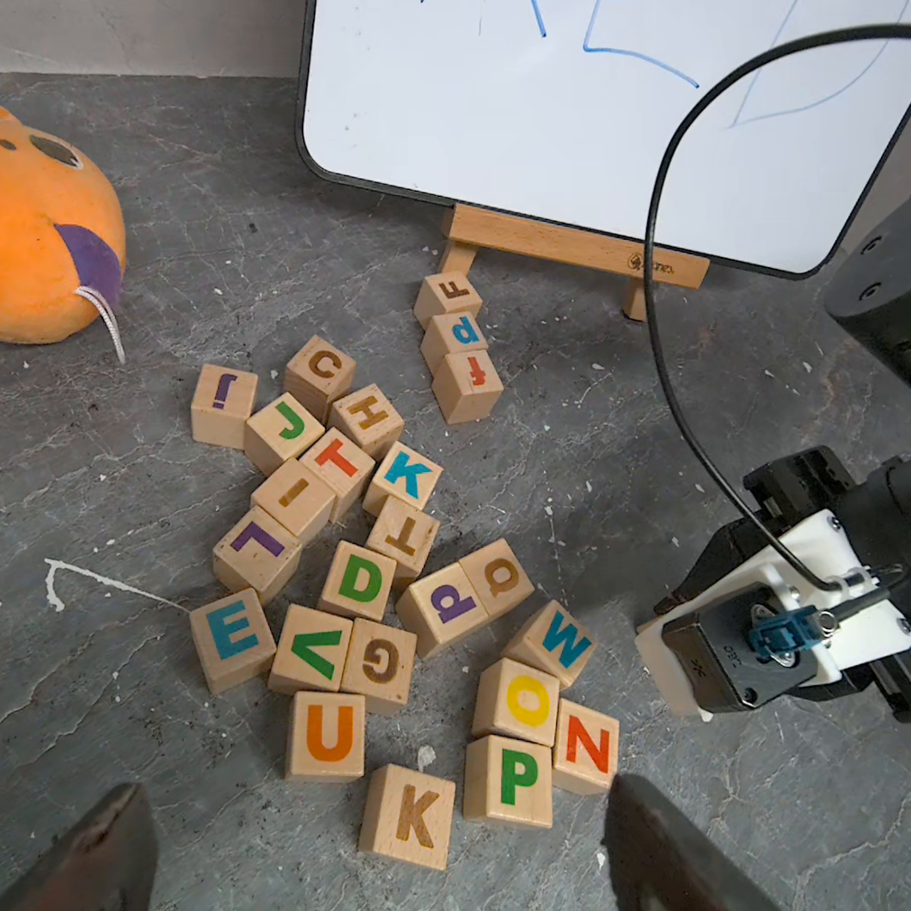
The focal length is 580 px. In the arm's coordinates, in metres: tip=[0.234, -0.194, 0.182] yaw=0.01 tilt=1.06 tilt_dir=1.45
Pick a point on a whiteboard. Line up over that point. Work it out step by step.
Whiteboard: pixel (515, 105)
Where the gripper would land: (285, 861)
Offset right in the picture ≈ 0.097 m
Offset up in the picture ≈ 0.370 m
Picture right, in the arm's axes = (cos(yaw), sin(yaw)) = (cos(0.01), sin(0.01)) = (1.000, 0.010)
Picture up, in the arm's axes = (-sin(yaw), cos(yaw)) = (-0.010, 1.000)
Move = offset right × picture right + offset up × picture up = 0.097 × (1.000, 0.010) + 0.370 × (-0.010, 1.000) = (0.093, 0.371) m
New position = tip + move = (0.234, -0.194) + (0.093, 0.371) = (0.327, 0.177) m
Length of the move = √(0.093² + 0.371²) = 0.382 m
Lined up to begin with (within 0.02 m)? 0.382 ≥ 0.02, so no
